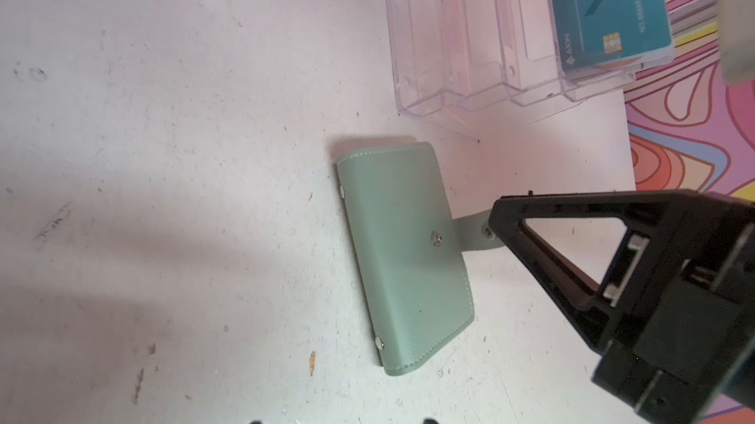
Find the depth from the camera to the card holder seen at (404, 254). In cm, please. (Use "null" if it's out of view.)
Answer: 18.4 cm
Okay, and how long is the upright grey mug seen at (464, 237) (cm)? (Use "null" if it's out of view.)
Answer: null
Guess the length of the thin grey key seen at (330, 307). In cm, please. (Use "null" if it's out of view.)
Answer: null
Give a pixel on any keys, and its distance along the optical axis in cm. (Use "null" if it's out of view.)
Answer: null
